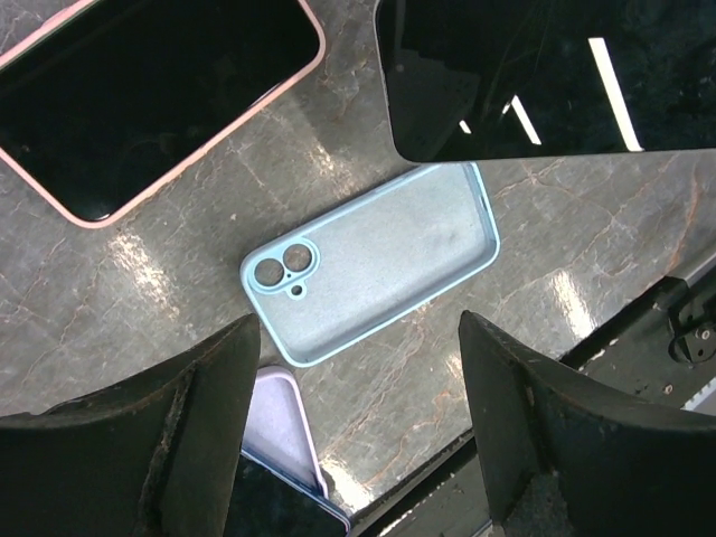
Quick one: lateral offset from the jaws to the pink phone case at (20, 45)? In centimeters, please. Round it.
14 centimeters to the left
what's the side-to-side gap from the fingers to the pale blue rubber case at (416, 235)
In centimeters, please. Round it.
3 centimeters to the right
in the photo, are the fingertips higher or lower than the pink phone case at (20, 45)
lower
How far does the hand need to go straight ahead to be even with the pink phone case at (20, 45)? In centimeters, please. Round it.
11 centimeters
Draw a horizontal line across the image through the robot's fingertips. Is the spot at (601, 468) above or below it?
below
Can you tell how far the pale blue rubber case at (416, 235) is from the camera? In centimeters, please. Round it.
27 centimeters
